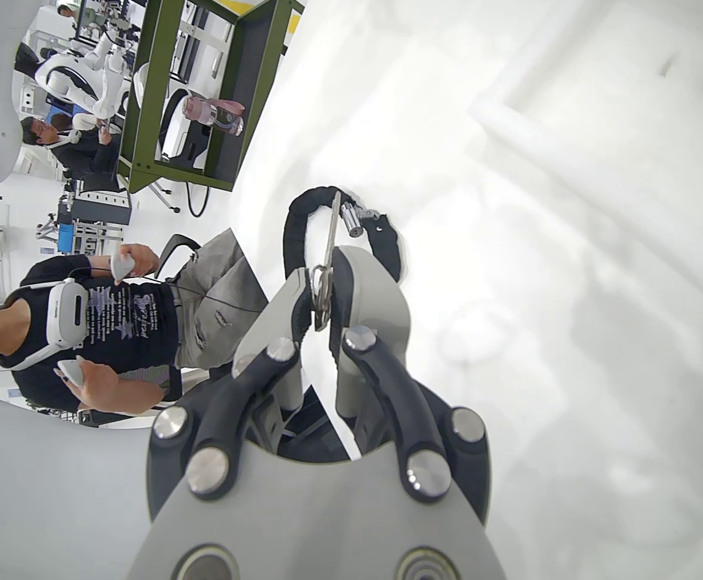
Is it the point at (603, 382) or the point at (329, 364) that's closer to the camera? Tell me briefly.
The point at (603, 382), by the look of it.

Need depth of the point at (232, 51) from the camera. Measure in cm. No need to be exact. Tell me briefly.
The point at (232, 51) sits about 103 centimeters away.

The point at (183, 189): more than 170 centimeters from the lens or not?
Yes

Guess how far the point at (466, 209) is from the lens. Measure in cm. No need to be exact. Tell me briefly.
It's roughly 30 centimeters from the lens.

